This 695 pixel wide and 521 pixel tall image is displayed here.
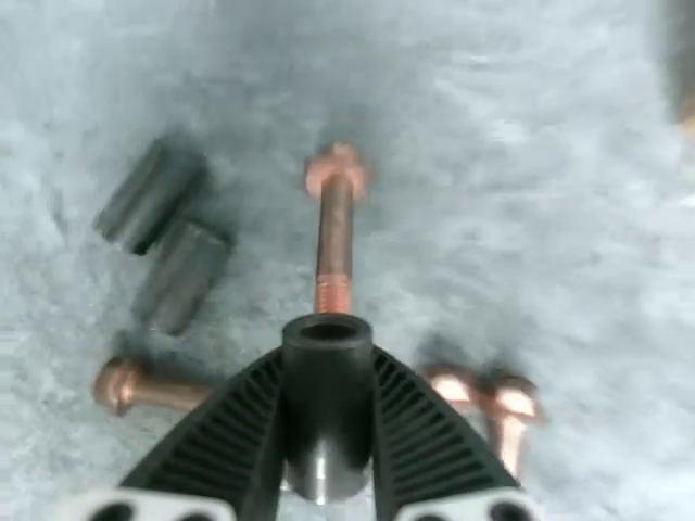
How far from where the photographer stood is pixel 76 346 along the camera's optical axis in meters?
0.159

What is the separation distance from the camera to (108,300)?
158 mm

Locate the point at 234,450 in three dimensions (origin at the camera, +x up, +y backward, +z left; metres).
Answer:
(-0.034, -0.087, 0.022)

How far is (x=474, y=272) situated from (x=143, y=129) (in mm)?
112

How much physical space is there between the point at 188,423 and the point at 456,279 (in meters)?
0.090

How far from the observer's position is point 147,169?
14.5 centimetres

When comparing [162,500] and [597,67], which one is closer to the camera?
[162,500]

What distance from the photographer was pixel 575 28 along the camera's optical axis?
0.144 m

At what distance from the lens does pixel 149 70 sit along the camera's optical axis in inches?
5.95

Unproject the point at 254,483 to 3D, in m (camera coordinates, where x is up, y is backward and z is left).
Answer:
(-0.037, -0.081, 0.017)

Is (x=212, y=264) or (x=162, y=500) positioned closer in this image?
(x=162, y=500)

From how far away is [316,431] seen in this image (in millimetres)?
102

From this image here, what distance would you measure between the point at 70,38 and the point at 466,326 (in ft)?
0.498

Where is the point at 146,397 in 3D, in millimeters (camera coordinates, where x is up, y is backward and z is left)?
(-43, -152, 66)

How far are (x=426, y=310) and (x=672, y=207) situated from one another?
0.080 meters

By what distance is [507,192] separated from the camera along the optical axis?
0.488 ft

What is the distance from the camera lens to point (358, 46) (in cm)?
14.7

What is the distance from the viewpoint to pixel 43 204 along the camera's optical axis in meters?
0.156

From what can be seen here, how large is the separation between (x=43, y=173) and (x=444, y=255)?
0.129 meters

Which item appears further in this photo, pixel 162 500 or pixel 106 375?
pixel 106 375

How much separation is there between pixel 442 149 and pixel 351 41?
0.042 m
